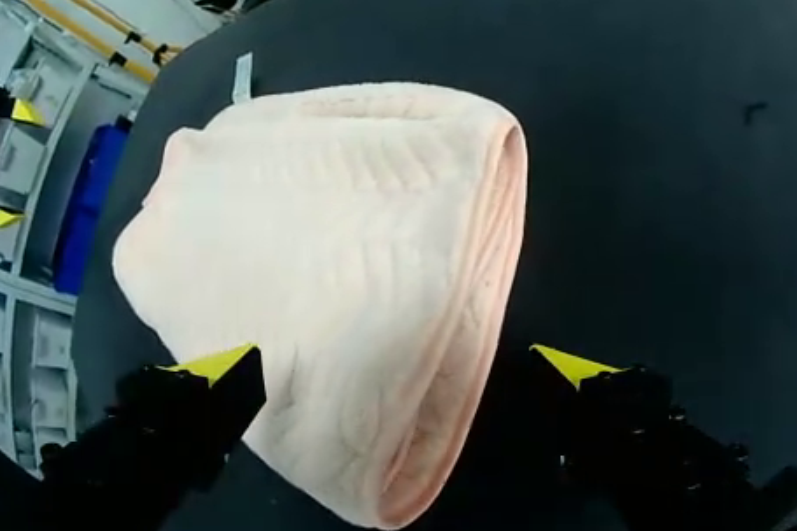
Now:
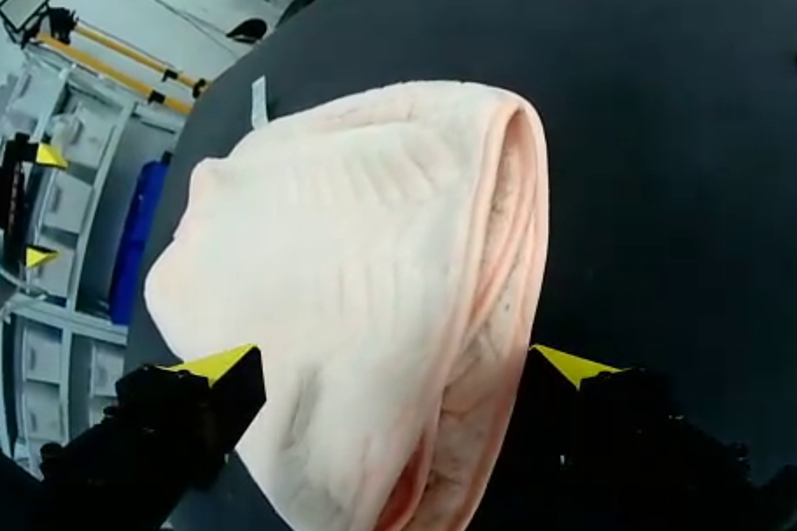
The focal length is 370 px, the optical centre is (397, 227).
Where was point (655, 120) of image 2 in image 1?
[618, 142]
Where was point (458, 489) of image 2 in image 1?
[440, 442]
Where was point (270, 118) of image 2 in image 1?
[253, 95]
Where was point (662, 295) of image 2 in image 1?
[613, 279]
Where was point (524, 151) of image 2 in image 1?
[513, 158]
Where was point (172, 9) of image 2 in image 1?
out of view
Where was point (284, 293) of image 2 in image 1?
[280, 261]
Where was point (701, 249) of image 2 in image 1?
[646, 247]
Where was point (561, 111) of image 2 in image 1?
[540, 124]
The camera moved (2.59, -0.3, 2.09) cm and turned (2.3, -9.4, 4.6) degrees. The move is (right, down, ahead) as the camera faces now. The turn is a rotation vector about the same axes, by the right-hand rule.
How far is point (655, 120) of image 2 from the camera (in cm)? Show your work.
Match in image 1: (618, 142)
Lens distortion: too large to triangulate
Depth ≈ 10.6 cm
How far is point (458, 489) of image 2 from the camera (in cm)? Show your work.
Match in image 1: (440, 442)
Lens distortion: too large to triangulate
Depth ≈ 10.6 cm
